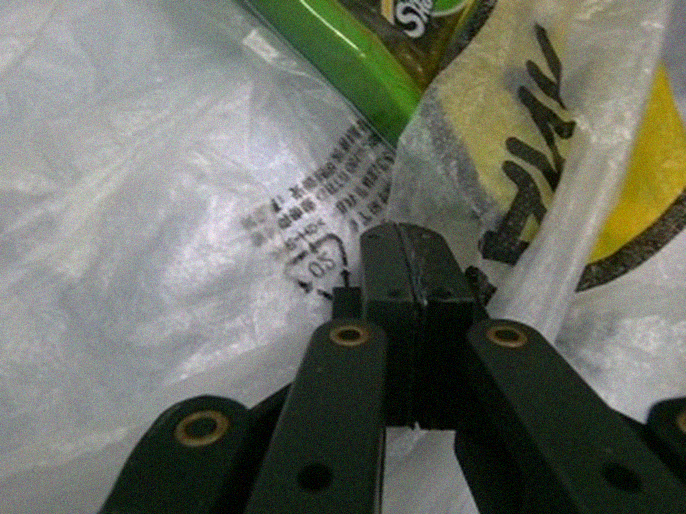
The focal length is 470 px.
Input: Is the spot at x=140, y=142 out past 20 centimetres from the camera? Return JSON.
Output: {"result": false}
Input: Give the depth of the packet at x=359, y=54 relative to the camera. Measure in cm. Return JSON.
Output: {"result_cm": 11}
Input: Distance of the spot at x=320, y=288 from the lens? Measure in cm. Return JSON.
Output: {"result_cm": 9}
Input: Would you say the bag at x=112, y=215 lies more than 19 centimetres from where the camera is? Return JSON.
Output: {"result": false}
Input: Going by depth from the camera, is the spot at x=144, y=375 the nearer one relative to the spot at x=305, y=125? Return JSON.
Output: {"result": true}
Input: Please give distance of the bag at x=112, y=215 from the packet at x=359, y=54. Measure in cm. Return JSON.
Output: {"result_cm": 7}
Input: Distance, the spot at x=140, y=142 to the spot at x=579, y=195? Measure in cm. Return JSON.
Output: {"result_cm": 10}
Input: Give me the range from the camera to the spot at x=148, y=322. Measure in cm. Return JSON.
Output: {"result_cm": 10}
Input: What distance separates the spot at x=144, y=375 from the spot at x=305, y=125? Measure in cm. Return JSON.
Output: {"result_cm": 7}
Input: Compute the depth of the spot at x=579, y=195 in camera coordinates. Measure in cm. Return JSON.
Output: {"result_cm": 11}
